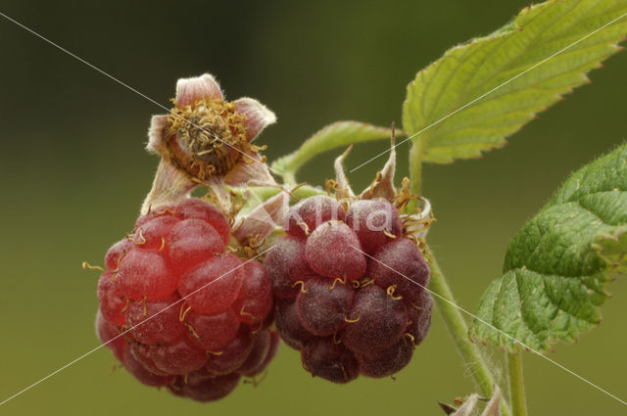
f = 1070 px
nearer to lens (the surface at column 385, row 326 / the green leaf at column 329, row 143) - The surface at column 385, row 326
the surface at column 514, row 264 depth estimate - 7.1 cm
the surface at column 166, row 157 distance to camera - 7.3 cm
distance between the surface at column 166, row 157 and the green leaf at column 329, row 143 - 2.3 cm
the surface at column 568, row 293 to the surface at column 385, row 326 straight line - 1.2 cm
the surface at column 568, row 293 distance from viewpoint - 6.6 cm
